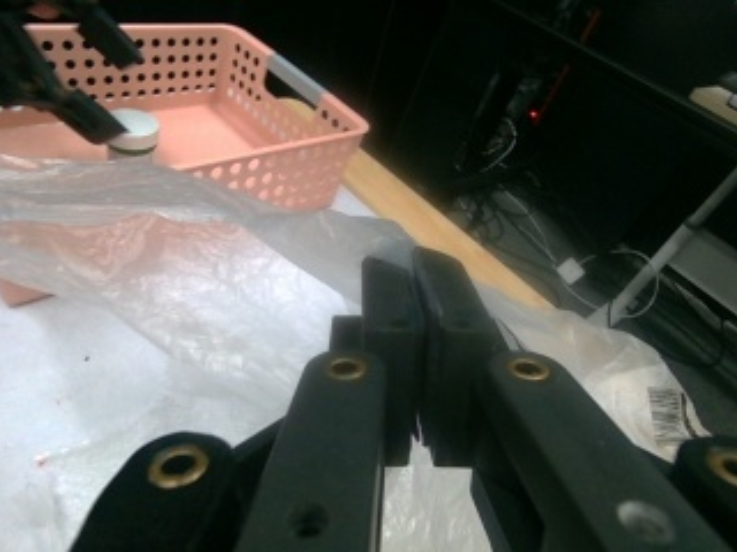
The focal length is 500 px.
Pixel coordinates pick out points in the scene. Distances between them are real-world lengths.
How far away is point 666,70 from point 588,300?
2.496ft

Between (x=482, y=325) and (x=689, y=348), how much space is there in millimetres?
1881

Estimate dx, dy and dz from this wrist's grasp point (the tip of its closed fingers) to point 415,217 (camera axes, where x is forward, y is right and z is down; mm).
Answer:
(409, 40, -67)

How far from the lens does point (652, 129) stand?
149.8 centimetres

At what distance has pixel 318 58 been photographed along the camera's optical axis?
1386mm

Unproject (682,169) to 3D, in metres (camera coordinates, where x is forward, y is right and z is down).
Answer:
(1.403, 0.886, -0.302)

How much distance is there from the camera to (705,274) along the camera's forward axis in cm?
144.7

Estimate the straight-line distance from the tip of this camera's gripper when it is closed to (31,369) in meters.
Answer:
0.26

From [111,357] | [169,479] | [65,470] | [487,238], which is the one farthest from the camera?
[487,238]

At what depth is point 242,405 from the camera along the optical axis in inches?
11.47

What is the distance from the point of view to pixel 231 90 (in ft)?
1.71

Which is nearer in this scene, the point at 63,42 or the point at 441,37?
the point at 63,42

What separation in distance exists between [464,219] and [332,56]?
0.75 meters

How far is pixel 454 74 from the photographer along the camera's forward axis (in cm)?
136.9

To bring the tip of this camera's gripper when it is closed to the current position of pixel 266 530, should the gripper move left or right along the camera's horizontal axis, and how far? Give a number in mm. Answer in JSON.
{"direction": "left", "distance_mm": 18}

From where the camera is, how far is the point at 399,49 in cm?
134.1

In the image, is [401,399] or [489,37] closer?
[401,399]

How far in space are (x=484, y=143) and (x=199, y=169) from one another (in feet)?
5.52

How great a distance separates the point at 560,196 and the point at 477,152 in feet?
1.14

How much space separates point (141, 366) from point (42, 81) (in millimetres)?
169

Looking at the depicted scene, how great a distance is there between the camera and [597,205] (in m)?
1.70

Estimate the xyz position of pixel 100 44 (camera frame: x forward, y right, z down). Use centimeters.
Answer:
(34.9, -18.9, -16.3)

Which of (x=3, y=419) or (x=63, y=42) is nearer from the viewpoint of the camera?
(x=3, y=419)

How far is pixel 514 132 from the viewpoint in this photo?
6.109ft

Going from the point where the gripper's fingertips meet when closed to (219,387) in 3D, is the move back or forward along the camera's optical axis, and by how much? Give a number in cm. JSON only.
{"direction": "forward", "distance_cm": 18.4}

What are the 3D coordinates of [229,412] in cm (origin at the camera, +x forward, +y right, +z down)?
(28.7, -8.0, 7.9)

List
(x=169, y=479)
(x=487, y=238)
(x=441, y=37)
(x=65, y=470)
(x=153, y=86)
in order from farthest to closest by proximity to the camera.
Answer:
(x=487, y=238) > (x=441, y=37) > (x=153, y=86) > (x=65, y=470) > (x=169, y=479)
